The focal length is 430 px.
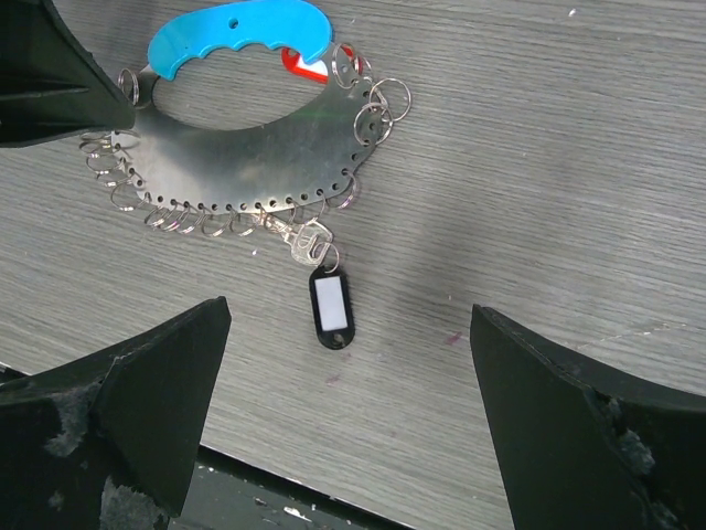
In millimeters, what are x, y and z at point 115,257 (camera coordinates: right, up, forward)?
(-155, 4, 278)

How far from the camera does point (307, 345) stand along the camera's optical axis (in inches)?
9.94

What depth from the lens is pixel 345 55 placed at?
23.8cm

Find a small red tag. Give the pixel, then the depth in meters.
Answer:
(306, 70), 0.243 meters

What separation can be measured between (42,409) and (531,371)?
0.095 m

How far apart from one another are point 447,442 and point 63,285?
0.873 ft

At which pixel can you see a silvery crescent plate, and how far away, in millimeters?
[255, 166], 253 millimeters

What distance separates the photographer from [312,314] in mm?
251

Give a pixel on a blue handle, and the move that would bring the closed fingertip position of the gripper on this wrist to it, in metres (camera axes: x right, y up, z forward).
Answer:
(237, 27), offset (-0.065, 0.156, 0.099)

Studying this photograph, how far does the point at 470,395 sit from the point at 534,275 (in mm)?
73

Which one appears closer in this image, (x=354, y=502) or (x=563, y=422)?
(x=563, y=422)

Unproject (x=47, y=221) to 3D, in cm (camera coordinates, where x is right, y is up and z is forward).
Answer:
(-20.7, 2.9, 28.8)

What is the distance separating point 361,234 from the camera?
0.797 feet

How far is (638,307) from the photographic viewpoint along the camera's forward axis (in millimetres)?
215

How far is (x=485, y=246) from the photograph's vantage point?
9.02 inches

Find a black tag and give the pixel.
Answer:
[332, 310]

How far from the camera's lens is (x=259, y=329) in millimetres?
258

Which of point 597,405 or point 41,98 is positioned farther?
point 41,98

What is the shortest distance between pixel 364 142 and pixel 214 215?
0.330 feet

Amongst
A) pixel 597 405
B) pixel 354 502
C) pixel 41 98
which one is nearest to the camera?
pixel 597 405

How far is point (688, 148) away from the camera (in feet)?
0.680
